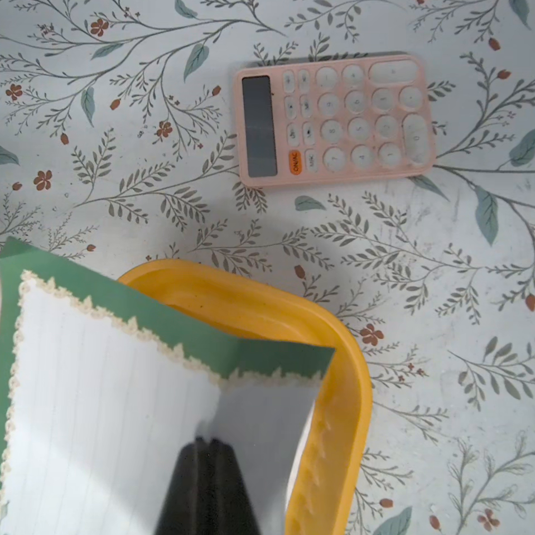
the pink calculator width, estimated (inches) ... 3
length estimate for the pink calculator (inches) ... 6
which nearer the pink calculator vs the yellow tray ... yellow tray
